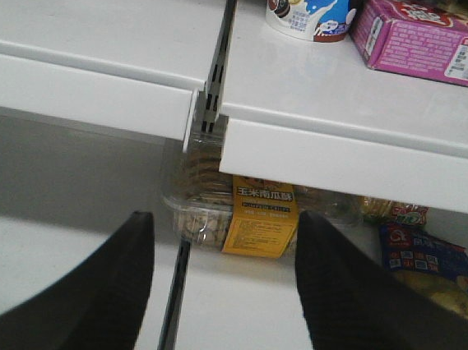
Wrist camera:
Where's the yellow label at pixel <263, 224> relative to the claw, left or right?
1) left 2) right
2) right
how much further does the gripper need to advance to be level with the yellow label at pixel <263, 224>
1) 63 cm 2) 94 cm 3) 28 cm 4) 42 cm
3) 28 cm
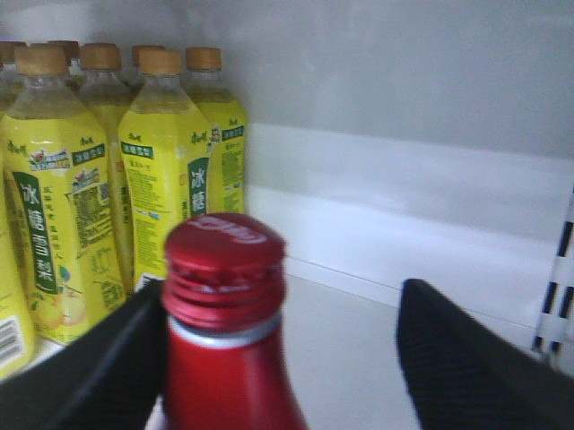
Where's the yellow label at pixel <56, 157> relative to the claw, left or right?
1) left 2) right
1) left
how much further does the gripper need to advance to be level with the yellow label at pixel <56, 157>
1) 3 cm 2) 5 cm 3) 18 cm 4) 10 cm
3) 18 cm
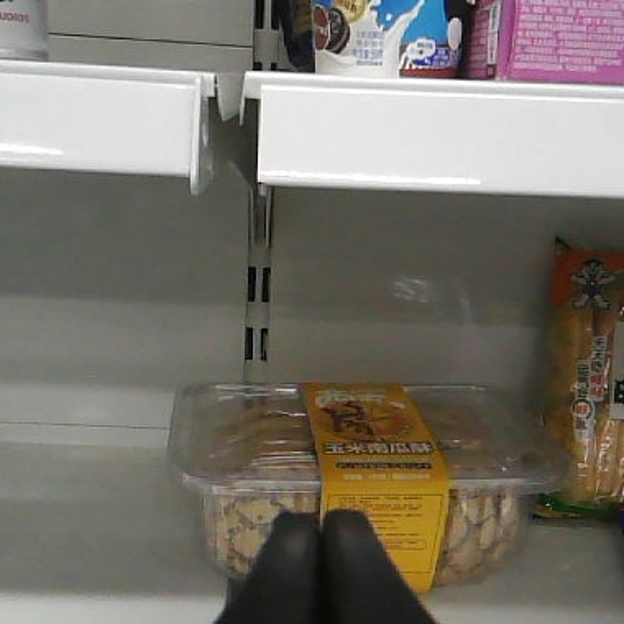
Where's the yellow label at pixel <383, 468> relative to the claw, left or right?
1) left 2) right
2) right
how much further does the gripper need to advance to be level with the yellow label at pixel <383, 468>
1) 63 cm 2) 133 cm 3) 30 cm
3) 30 cm
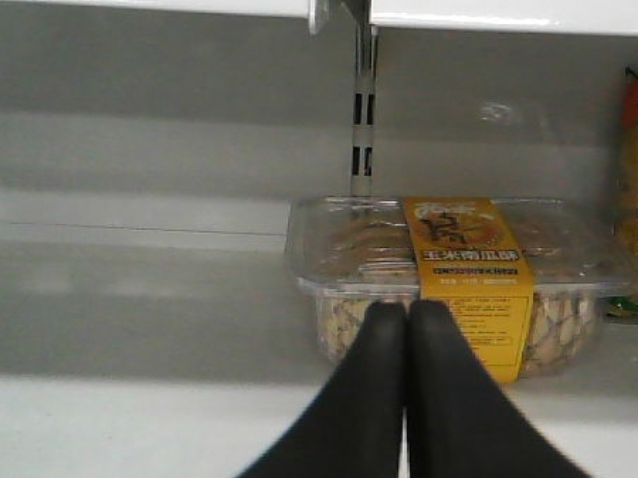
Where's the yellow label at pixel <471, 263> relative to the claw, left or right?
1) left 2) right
2) right
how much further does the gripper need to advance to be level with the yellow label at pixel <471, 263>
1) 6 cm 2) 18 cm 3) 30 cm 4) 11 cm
3) 30 cm
